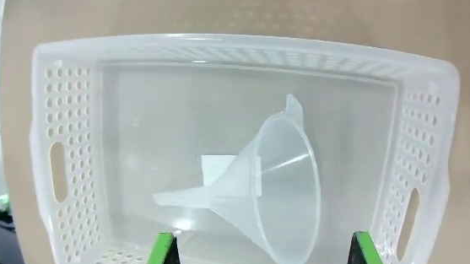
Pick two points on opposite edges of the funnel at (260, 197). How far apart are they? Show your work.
Physical span: about 10.9 cm
Opposite edges: (233, 160), (306, 259)
Span in the image = sqrt((306 - 233)^2 + (259 - 160)^2) = 123 px
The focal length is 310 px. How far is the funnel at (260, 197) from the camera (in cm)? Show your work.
Depth = focal length * physical span / span in the image = 310 * 10.9 / 123 = 27.5 cm
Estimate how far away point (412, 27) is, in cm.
19.9
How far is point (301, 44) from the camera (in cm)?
15.2
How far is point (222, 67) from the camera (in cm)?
23.4
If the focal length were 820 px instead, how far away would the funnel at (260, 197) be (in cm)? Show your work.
Depth = focal length * physical span / span in the image = 820 * 10.9 / 123 = 72.7 cm
